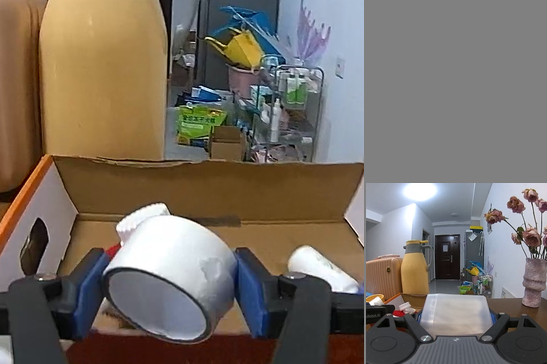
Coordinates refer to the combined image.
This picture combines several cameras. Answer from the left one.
Question: Please check if the white cylindrical tub at (173, 270)'s width goes beyond 1 inch.
A: Yes
B: No
Answer: A

Question: Work out how far the open cardboard box at (212, 184) is from the tall yellow thermos jug at (104, 59).
A: 6.3 inches
B: 2.6 inches
C: 1.7 inches
D: 4.0 inches
Answer: A

Question: The white cylindrical tub at (173, 270) and the open cardboard box at (212, 184): which one is nearer to the camera?
A: the white cylindrical tub
B: the open cardboard box
Answer: A

